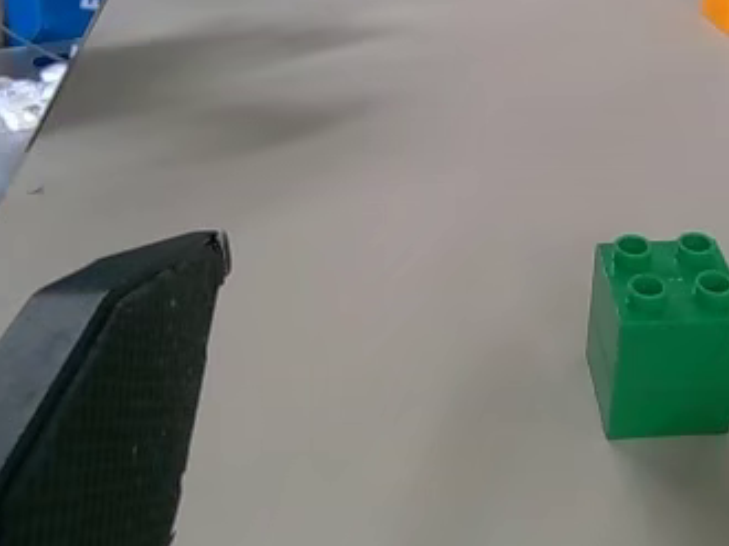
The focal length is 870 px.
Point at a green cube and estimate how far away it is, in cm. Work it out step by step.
Location: (670, 334)
Opposite edges: (666, 242), (672, 437)
Size in the image = sqrt((672 - 666)^2 + (437 - 242)^2) = 195 px
Physical size ≈ 4.8 cm
Distance from the camera = focal length * physical size / size in the image = 870 * 4.8 / 195 = 21.4 cm
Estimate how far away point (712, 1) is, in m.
0.447
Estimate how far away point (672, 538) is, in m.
0.190
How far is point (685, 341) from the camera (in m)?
0.198
